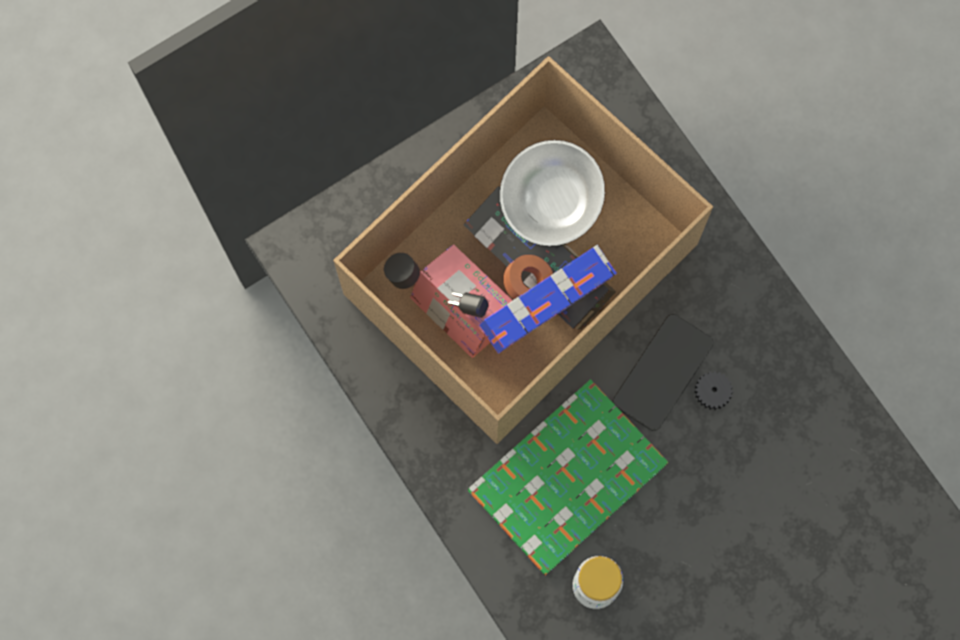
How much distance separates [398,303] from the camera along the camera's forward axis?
7.906 ft

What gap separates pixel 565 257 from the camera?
2.336 metres

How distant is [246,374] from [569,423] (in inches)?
44.34

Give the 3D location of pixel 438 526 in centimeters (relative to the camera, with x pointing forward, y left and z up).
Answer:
(233.7, 5.6, -27.8)

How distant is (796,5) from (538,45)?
1.737 feet

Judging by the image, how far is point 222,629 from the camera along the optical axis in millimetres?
3208

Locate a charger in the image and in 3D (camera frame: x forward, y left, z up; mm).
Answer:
(472, 304), at (2276, 10, 20)

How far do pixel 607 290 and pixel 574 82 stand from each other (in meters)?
0.281

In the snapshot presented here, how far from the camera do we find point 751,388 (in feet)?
7.816

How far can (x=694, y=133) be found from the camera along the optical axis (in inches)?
135.57

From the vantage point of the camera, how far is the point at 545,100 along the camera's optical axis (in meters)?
2.457

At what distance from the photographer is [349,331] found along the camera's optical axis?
7.884 ft

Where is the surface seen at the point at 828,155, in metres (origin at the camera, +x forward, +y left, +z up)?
(3.432, -0.689, 0.325)

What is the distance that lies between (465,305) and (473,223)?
140mm

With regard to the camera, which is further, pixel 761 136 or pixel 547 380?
pixel 761 136

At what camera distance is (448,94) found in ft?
10.138

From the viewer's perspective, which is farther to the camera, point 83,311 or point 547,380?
point 83,311
